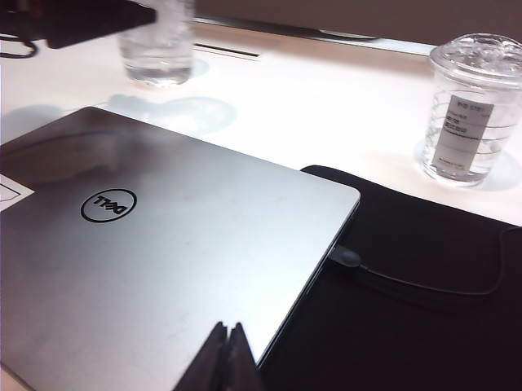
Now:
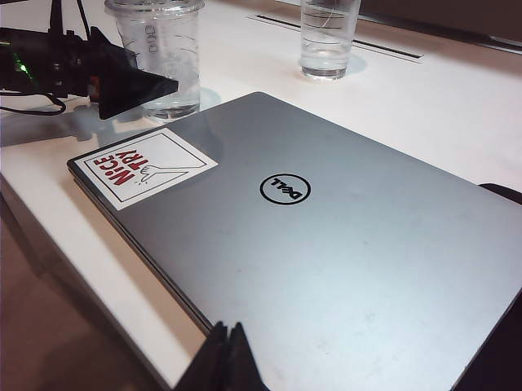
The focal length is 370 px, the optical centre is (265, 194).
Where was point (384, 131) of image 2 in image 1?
[222, 130]
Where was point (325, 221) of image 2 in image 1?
[150, 230]
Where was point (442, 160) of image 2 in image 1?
[273, 151]
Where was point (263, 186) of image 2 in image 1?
[84, 207]
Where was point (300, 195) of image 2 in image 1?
[125, 208]
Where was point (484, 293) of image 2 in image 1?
[292, 267]
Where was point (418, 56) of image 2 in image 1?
[257, 54]
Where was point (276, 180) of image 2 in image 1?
[99, 198]
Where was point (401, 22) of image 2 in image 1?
[241, 23]
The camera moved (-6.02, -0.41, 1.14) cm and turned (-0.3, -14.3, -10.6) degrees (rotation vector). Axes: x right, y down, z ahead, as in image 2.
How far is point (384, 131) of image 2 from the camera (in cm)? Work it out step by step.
Same point in image 1: (222, 130)
Lens distortion: small
With the camera's turn undone = (222, 130) rotated by (0.3, 14.3, 10.6) degrees = (327, 129)
Disparity in x = 327 - 384 = -57 px
Pixels from centre = 327 - 265 = 62 px
Depth = (focal length * move right - pixels from centre * move ahead) / disparity = (370 * (-6.02) - 62 * 1.14) / (-57) = (-2227.4 - 70.68) / (-57) = -2298.08 / (-57) = 40.3 cm
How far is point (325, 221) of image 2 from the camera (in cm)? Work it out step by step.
Same point in image 1: (150, 230)
Lens distortion: small
With the camera's turn undone = (150, 230) rotated by (0.3, 14.3, 10.6) degrees = (241, 214)
Disparity in x = 241 - 325 = -84 px
Pixels from centre = 241 - 265 = -24 px
Depth = (focal length * move right - pixels from centre * move ahead) / disparity = (370 * (-6.02) - (-24) * 1.14) / (-84) = (-2227.4 - (-27.36)) / (-84) = -2200.04 / (-84) = 26.2 cm
